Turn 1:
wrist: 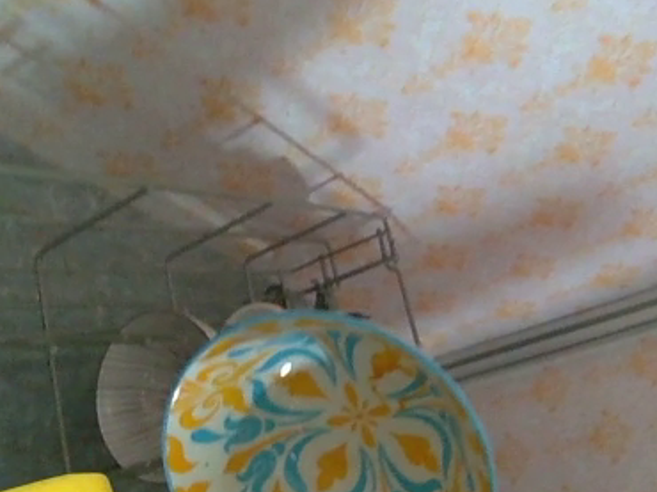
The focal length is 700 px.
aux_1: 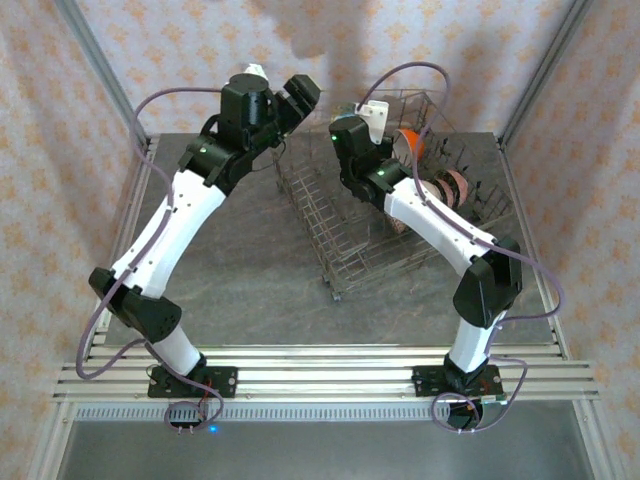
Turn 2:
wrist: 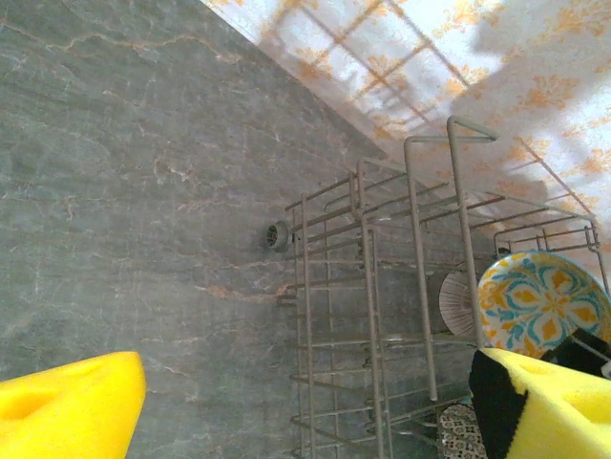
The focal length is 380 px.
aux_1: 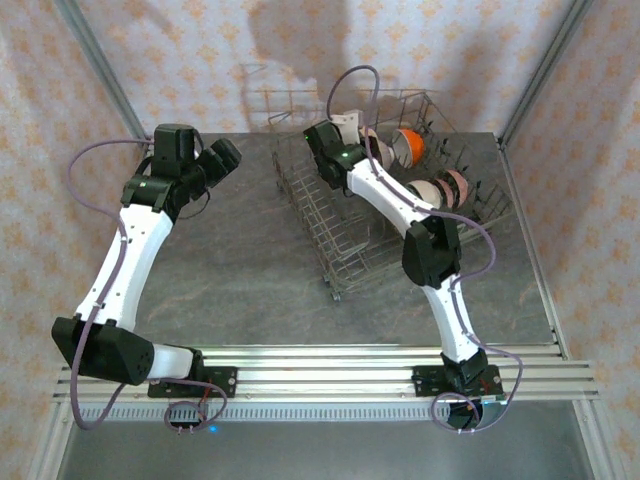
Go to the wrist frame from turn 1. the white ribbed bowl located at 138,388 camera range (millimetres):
521
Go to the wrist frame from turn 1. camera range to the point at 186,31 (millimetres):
480
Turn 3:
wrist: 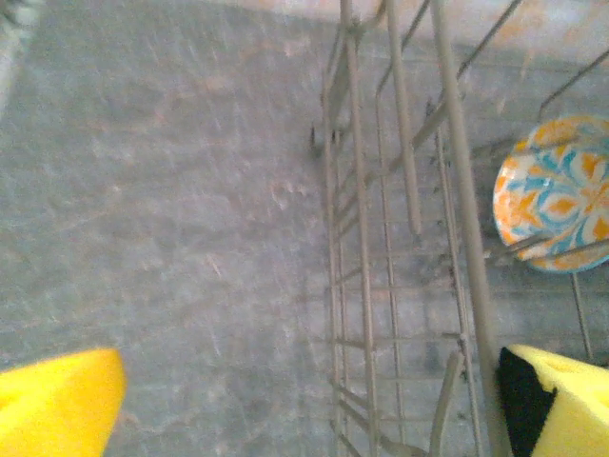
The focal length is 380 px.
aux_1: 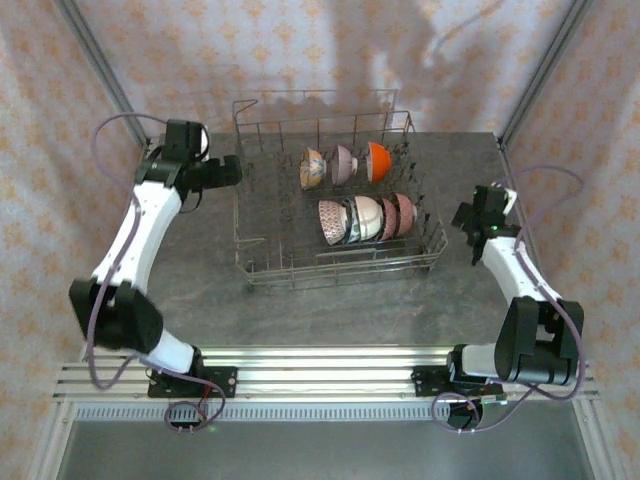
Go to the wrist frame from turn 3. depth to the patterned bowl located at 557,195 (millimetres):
328
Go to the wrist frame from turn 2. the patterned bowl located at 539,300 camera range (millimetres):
395
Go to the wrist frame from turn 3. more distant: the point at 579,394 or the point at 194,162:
point at 194,162
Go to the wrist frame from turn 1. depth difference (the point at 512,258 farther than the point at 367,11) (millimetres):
246
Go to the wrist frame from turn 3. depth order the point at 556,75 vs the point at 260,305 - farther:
point at 556,75
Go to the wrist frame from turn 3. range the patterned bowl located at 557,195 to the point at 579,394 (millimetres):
322
